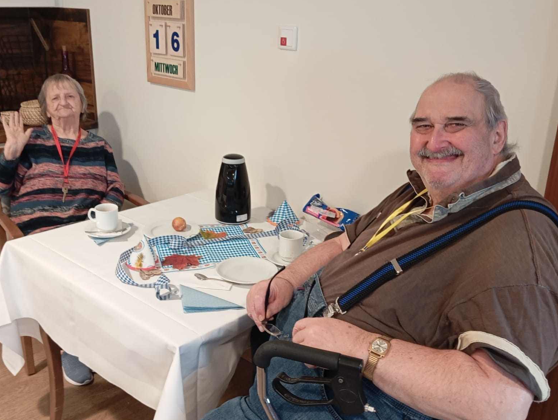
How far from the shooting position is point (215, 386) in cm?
146

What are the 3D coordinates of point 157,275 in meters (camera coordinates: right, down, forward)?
(-0.34, 0.19, 1.63)

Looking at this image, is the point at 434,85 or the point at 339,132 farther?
the point at 339,132

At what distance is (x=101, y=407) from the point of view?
7.11 ft

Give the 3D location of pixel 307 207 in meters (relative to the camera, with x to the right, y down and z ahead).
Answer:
(0.10, -0.01, 2.04)

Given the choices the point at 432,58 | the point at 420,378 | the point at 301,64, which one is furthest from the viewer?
the point at 301,64

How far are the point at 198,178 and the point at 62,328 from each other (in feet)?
3.43

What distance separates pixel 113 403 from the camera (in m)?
2.19

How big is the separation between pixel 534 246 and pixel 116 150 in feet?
7.44

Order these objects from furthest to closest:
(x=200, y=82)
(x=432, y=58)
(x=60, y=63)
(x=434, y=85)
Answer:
(x=60, y=63) > (x=200, y=82) > (x=432, y=58) > (x=434, y=85)

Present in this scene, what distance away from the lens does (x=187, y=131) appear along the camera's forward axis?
99.6 inches

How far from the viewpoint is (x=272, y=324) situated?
154 centimetres

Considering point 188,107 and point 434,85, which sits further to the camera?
point 188,107

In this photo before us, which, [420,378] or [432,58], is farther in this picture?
[432,58]

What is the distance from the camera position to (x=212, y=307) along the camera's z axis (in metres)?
1.47

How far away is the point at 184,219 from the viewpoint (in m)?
2.06

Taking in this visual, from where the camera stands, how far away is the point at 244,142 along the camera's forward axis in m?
2.32

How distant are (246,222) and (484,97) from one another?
1.02m

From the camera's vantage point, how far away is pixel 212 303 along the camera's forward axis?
4.87 ft

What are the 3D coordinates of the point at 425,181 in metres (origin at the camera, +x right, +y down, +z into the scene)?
(0.34, -0.07, 1.38)

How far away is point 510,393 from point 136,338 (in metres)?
0.85

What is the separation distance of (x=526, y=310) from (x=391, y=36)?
3.35 feet

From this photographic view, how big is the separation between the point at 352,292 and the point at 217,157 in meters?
1.26
